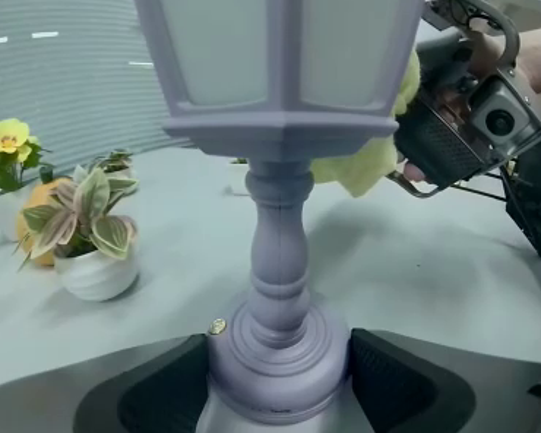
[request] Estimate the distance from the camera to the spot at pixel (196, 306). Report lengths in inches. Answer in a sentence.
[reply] From the viewpoint of this photo, the spot at pixel (196, 306) is 5.4 inches away.
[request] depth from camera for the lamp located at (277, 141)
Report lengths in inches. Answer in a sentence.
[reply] The lamp located at (277, 141) lies at roughly 1.6 inches from the camera.
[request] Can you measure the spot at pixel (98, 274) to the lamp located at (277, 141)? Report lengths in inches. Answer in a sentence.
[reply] The distance from the spot at pixel (98, 274) to the lamp located at (277, 141) is 5.6 inches.
